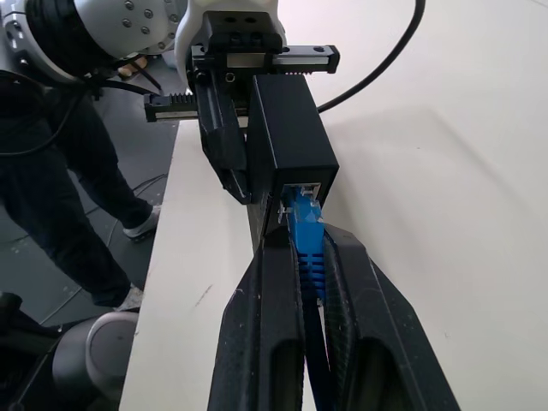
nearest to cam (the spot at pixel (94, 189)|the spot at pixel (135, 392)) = The spot at pixel (135, 392).
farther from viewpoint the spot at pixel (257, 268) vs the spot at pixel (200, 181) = The spot at pixel (200, 181).
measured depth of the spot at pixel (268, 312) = 0.061 m.
